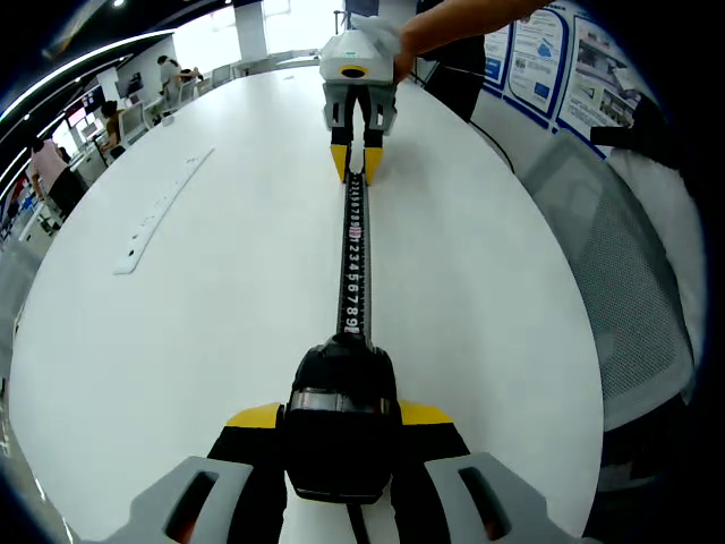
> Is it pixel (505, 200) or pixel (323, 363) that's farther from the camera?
Pixel (505, 200).
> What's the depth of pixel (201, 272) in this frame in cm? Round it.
About 21 centimetres.
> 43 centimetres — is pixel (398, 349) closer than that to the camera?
Yes.
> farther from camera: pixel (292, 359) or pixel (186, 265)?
Pixel (186, 265).
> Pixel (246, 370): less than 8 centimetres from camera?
No.
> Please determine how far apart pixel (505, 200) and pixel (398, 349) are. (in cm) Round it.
About 29 centimetres.
